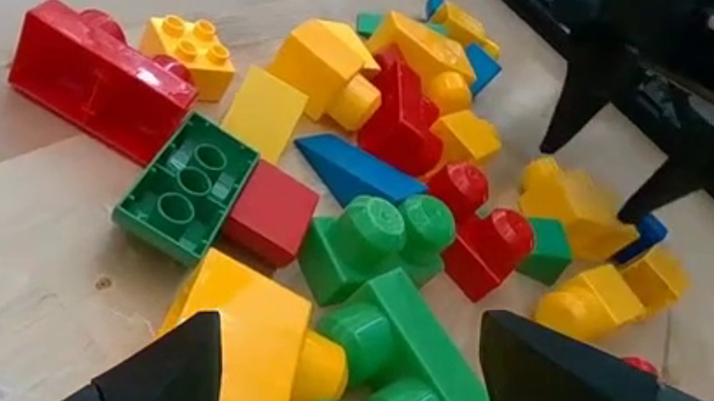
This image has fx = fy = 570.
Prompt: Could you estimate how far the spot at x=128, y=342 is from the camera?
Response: About 17 centimeters from the camera.

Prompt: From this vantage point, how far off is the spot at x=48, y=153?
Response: The camera is 20 centimeters from the spot at x=48, y=153.

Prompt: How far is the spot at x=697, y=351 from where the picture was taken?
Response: Maybe 40 centimeters.

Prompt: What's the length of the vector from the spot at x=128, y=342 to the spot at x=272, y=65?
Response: It's about 18 centimeters.

